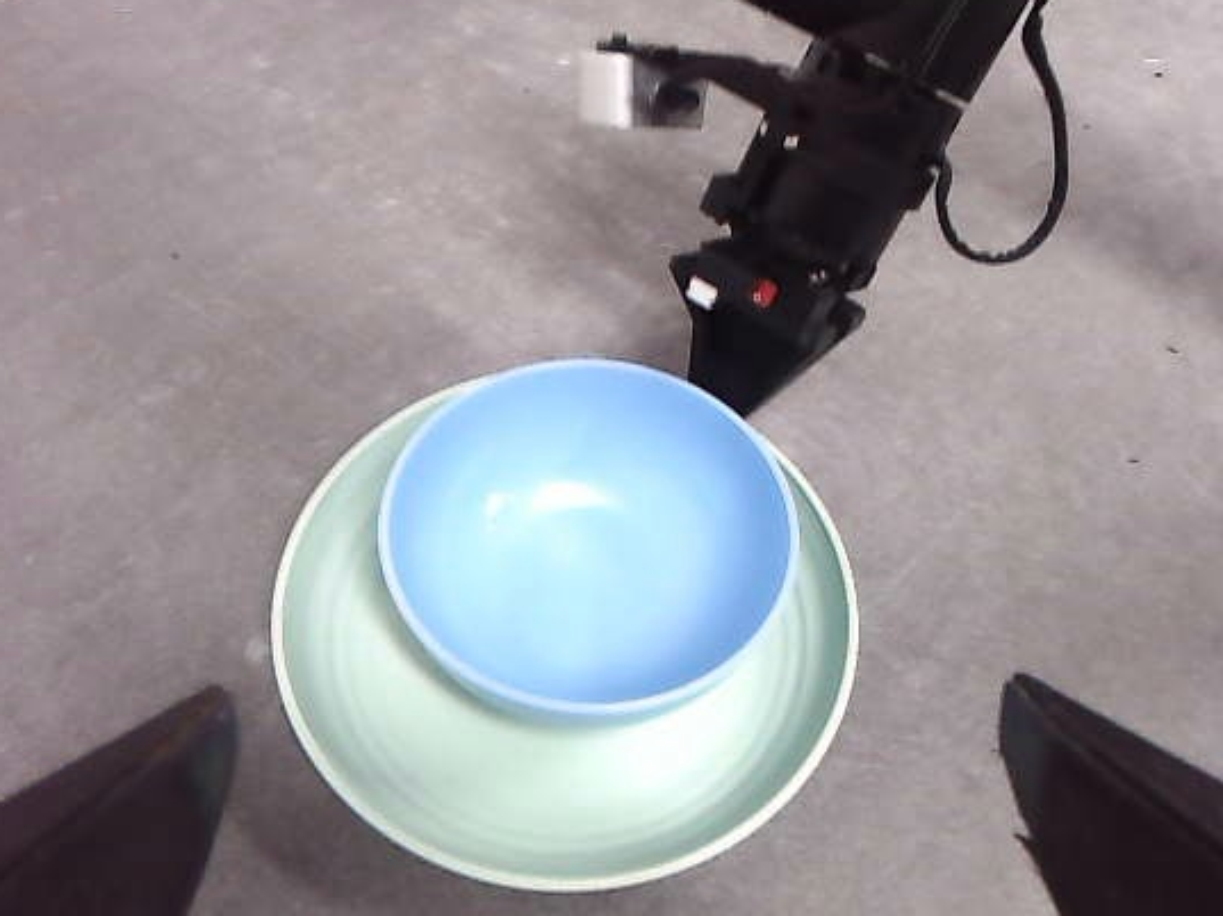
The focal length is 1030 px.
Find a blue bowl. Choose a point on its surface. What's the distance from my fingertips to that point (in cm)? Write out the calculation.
Where the fingertips would meet: pixel (631, 710), depth ~ 12.3 cm
Blue bowl: pixel (586, 532), depth ~ 38.1 cm
Forward = object depth - fingertip depth = 38.1 - 12.3 = 25.8 cm
Right of the fingertips ~ -1.4 cm
Down from the fingertips ~ -0.4 cm
Total distance = sqrt(forward**2 + right**2 + down**2) = sqrt(25.8**2 + (-1.4)**2 + (-0.4)**2) = 25.8 cm
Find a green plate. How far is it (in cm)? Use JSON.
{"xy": [563, 814], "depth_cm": 30.7}
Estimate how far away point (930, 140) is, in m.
0.348
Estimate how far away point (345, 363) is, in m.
0.460
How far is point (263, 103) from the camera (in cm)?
58.0
